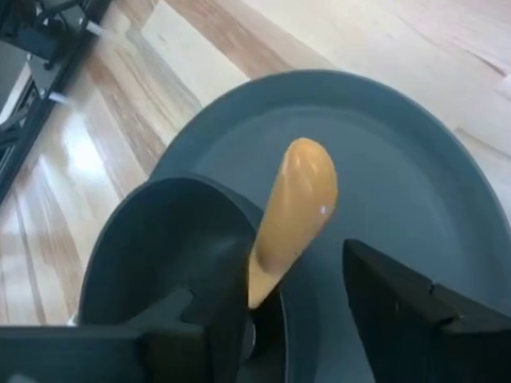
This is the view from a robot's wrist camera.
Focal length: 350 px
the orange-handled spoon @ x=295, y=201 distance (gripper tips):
3.8 centimetres
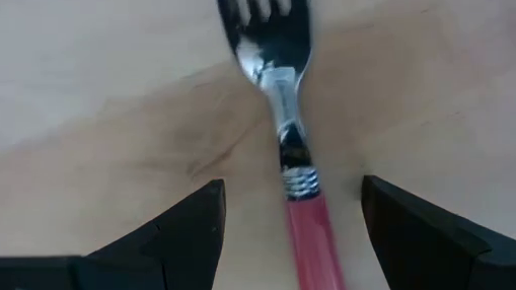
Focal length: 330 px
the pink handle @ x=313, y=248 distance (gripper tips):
2.0 centimetres
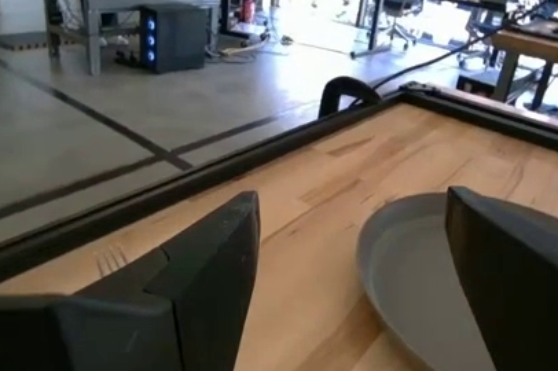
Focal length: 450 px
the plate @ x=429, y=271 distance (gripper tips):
30.7 centimetres
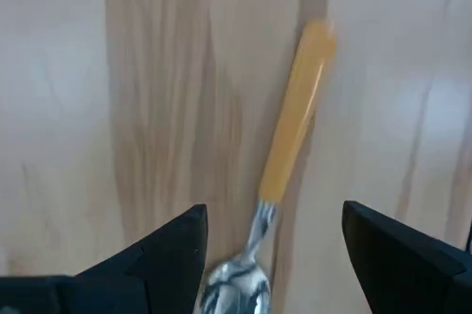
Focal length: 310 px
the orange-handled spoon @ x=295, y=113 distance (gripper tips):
7.7 centimetres
